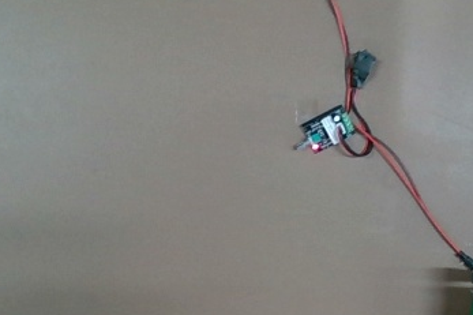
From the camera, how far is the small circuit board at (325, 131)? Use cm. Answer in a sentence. From the lens, the small circuit board at (325, 131) is about 57.0 cm away.
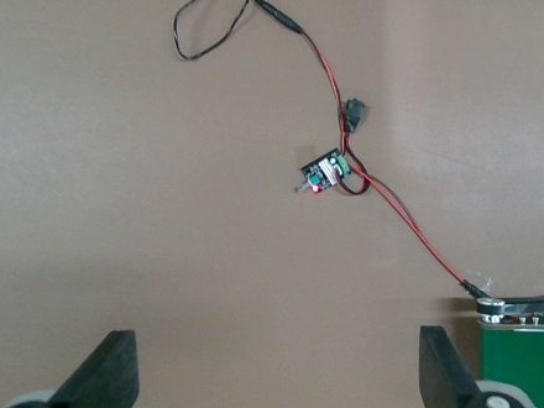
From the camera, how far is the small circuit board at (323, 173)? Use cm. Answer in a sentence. From the lens, the small circuit board at (323, 173) is about 55.6 cm away.
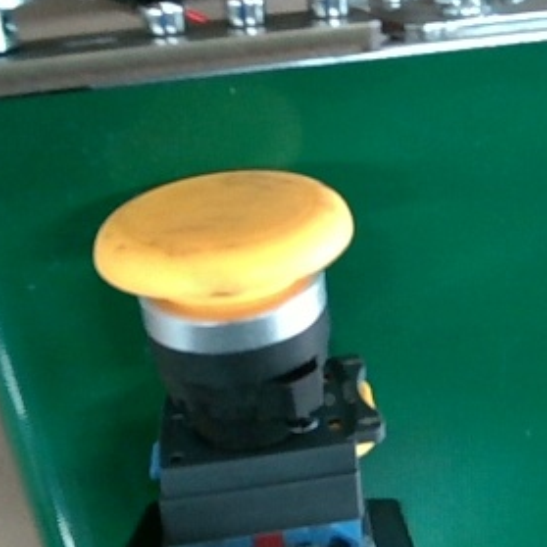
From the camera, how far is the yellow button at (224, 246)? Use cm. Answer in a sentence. From the lens, the yellow button at (224, 246) is about 11.0 cm away.
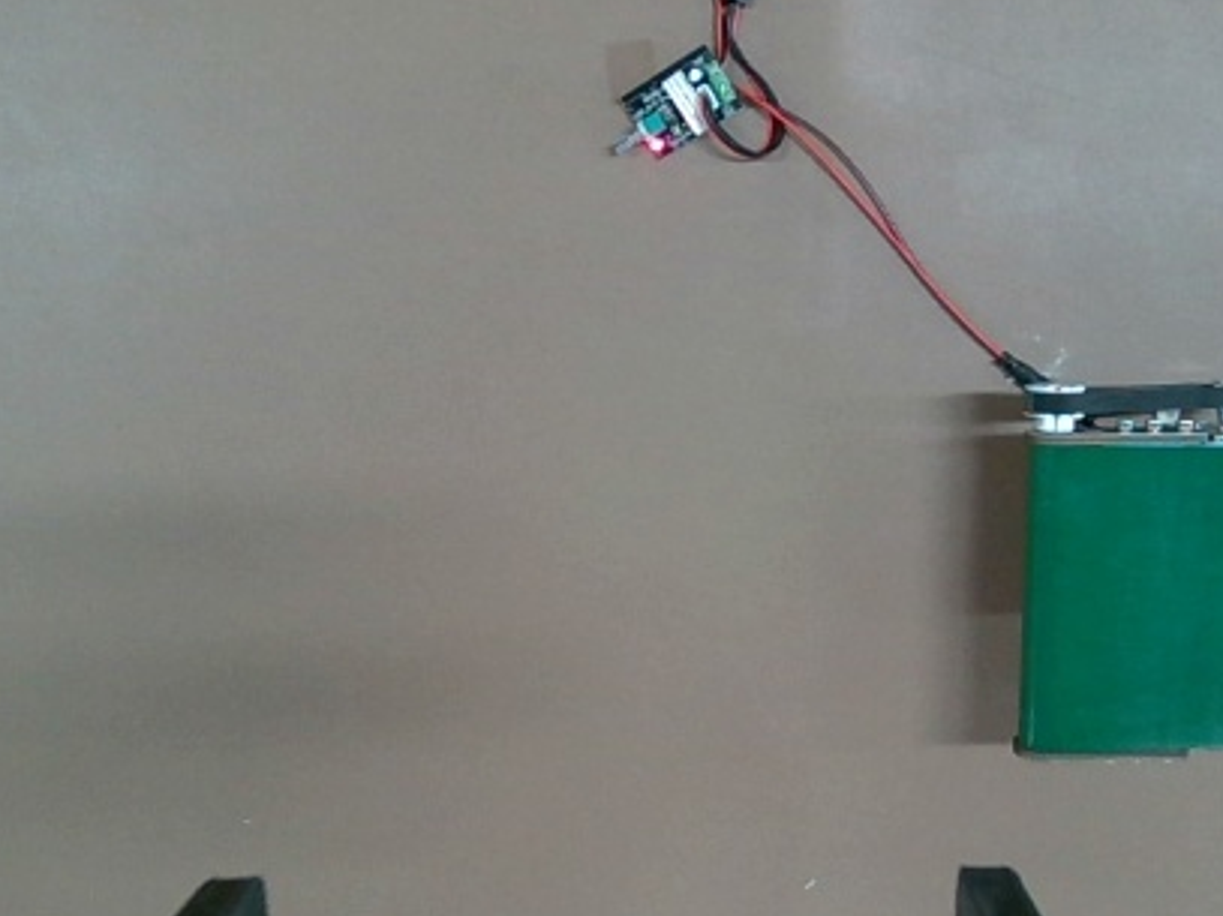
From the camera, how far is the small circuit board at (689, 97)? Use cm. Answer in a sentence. From the lens, the small circuit board at (689, 97) is about 56.4 cm away.
